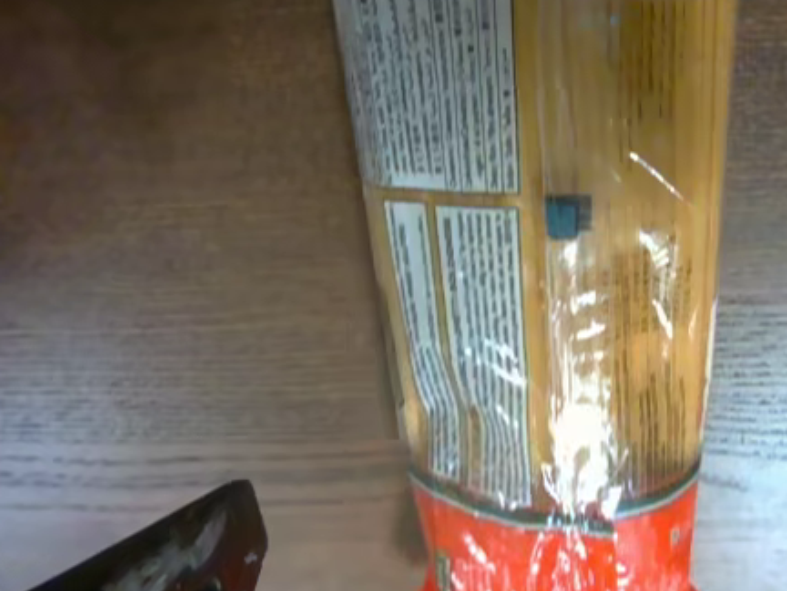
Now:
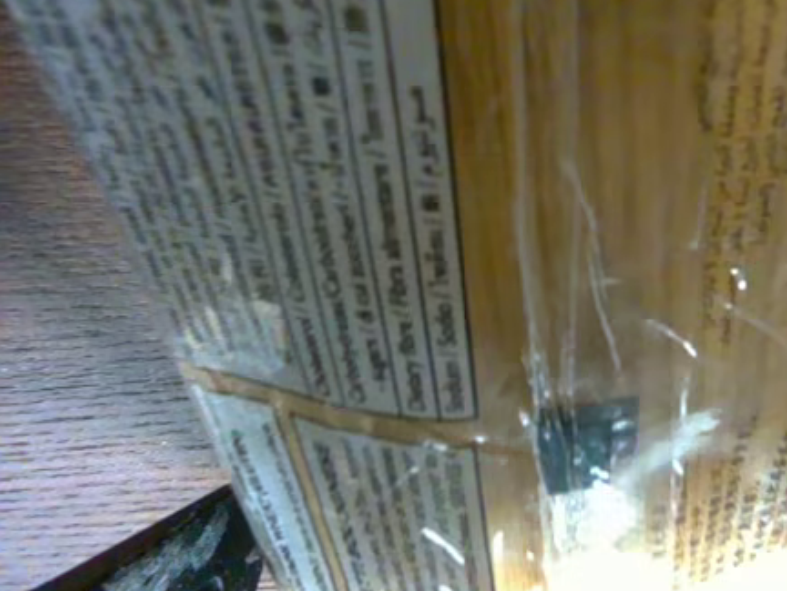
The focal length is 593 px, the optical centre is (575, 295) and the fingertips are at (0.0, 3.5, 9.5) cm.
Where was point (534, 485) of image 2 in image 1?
[543, 235]
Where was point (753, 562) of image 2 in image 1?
[663, 330]
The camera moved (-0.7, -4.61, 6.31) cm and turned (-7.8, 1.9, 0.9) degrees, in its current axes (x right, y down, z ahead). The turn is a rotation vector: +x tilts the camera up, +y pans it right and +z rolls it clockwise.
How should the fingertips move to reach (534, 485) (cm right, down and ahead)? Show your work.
Match in image 1: (543, 235)
Lens distortion: small
Corrected for the turn = (543, 235) rotated by (7.8, -1.9, -0.9) degrees = (521, 152)
Shift in y = 152 − 485 = -333 px
Pixels from centre = 152 − 295 = -143 px
Depth = (focal length × move down − pixels from centre × move ahead) / shift = (593 × (-4.61) − (-143) × 6.31) / (-333) = (-2733.73 − (-902.33)) / (-333) = -1831.4 / (-333) = 5.5 cm
Right of the camera = (x − centre x) × depth / focal length = (534 − 575) × 5.5 / 593 = -0.4 cm
Down from the camera = (y − centre y) × depth / focal length = (485 − 295) × 5.5 / 593 = 1.8 cm
From the fingertips = (right, down, depth) − fingertips = (-0.4, 1.8, 5.5) − (0.0, 3.5, 9.5) = (-0.4, -1.7, -4.0) cm
If I closed now, would that point be between the fingertips? no
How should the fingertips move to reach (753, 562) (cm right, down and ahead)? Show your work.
Match in image 1: (663, 330)
Lens distortion: small
Corrected for the turn = (663, 330) rotated by (7.8, -1.9, -0.9) degrees = (643, 248)
Shift in y = 248 − 562 = -314 px
Pixels from centre = 248 − 295 = -47 px
Depth = (focal length × move down − pixels from centre × move ahead) / shift = (593 × (-4.61) − (-47) × 6.31) / (-314) = (-2733.73 − (-296.57)) / (-314) = -2437.16 / (-314) = 7.8 cm
Right of the camera = (x − centre x) × depth / focal length = (753 − 575) × 7.8 / 593 = 2.3 cm
Down from the camera = (y − centre y) × depth / focal length = (562 − 295) × 7.8 / 593 = 3.5 cm
From the fingertips = (right, down, depth) − fingertips = (2.3, 3.5, 7.8) − (0.0, 3.5, 9.5) = (2.3, 0.0, -1.7) cm
If I closed now, would that point be between the fingertips? maybe
